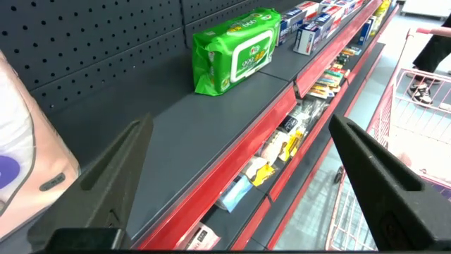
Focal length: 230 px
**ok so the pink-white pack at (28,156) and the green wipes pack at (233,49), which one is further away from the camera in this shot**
green wipes pack

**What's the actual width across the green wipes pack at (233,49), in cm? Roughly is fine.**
11

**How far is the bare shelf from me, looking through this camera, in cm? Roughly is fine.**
38

